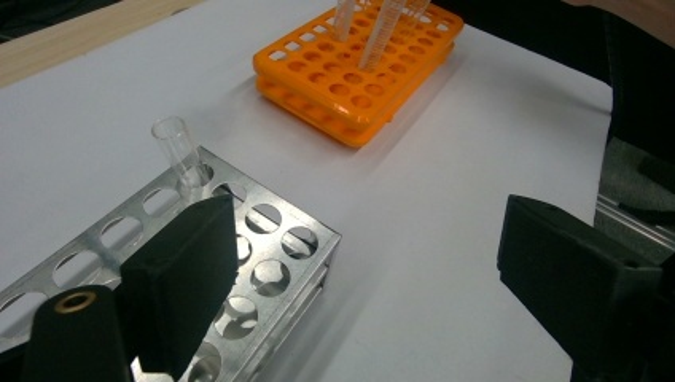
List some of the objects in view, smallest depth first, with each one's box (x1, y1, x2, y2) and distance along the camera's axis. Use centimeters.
- clear glass test tube: [151, 116, 210, 188], 15.9 cm
- silver metal test tube rack: [0, 148, 341, 382], 16.9 cm
- orange plastic test tube rack: [253, 5, 463, 148], 30.3 cm

